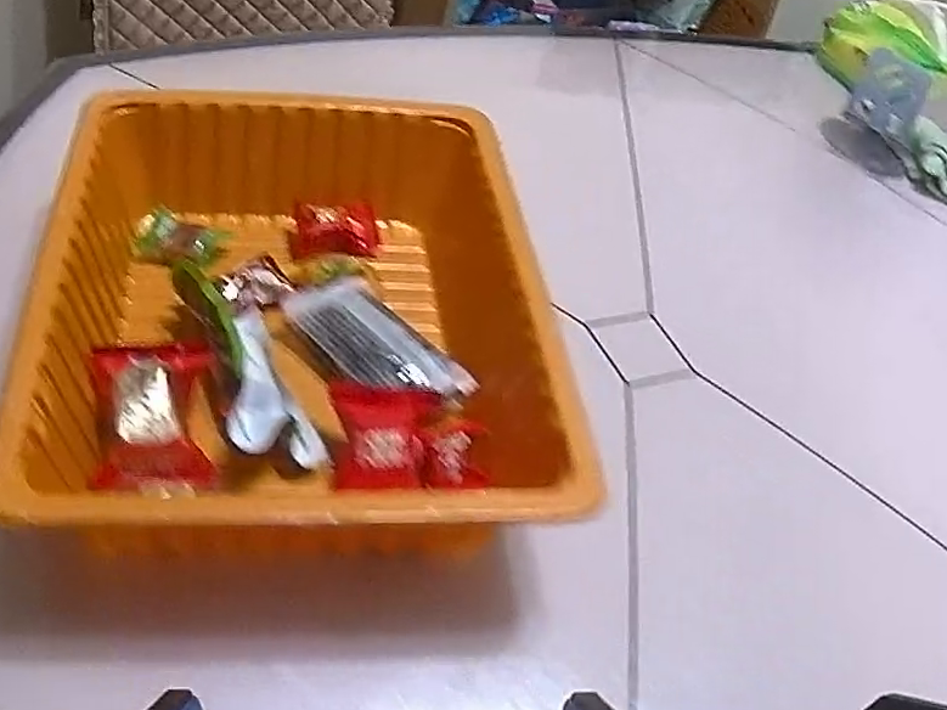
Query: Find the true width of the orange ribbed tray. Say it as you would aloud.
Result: twenty-one centimetres
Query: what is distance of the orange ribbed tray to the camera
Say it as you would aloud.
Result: forty-six centimetres
